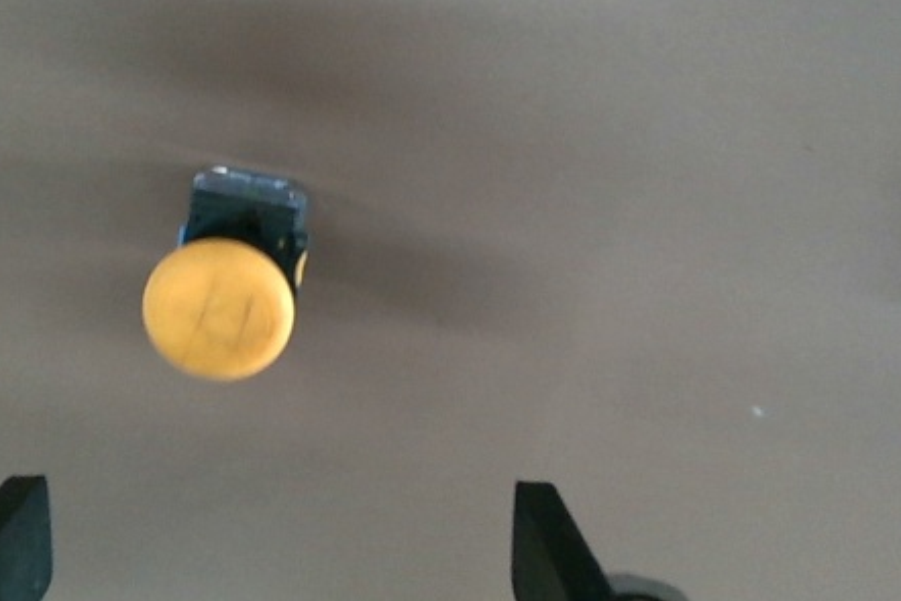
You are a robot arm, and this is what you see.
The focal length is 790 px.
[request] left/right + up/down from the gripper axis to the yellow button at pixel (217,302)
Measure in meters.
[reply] Move 0.021 meters left and 0.033 meters up.
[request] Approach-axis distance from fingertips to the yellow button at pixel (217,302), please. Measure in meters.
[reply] Close to 0.042 meters.
